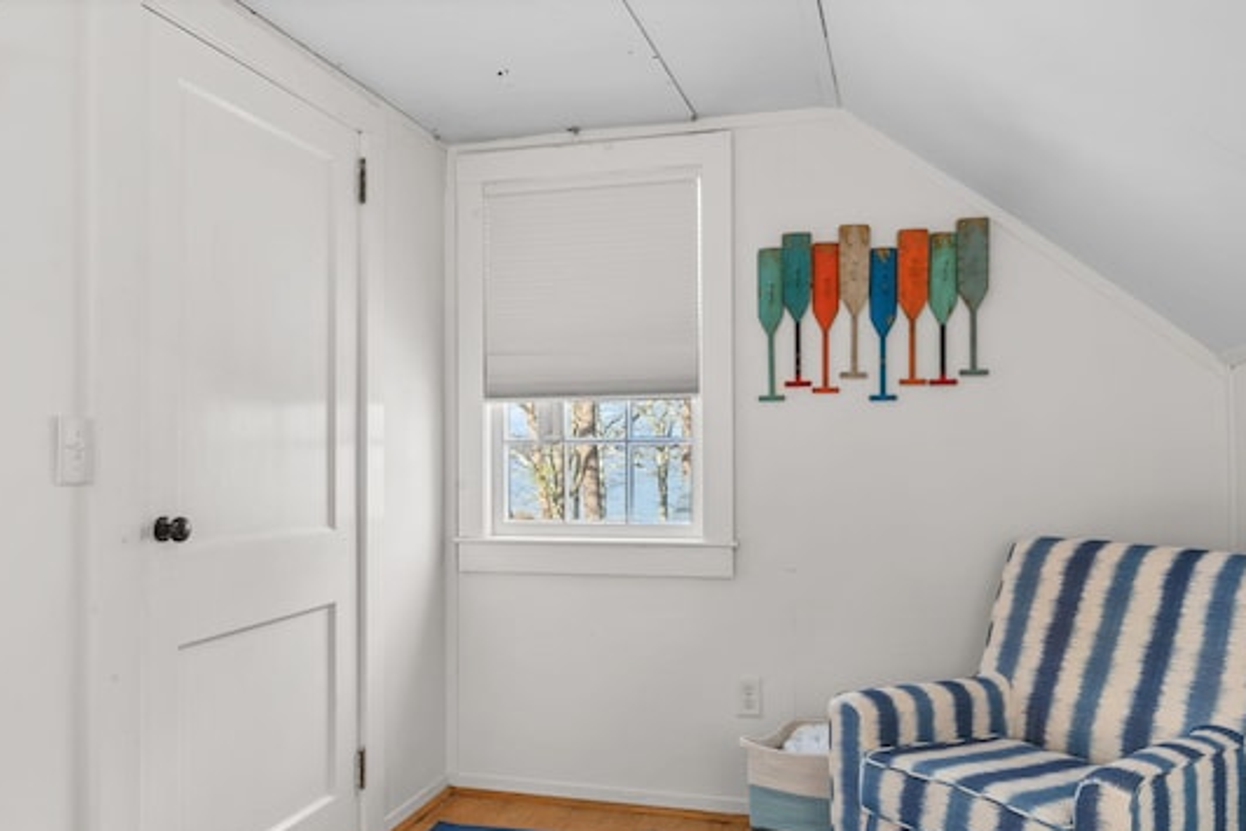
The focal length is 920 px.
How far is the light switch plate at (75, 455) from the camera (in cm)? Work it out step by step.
Opposite edges: (73, 415), (73, 487)
Real size ~ 13.1 cm
Size in the image = 487 - 415 = 72 px
Distance from the camera = focal length * real size / size in the image = 920 * 13.1 / 72 = 167.4 cm
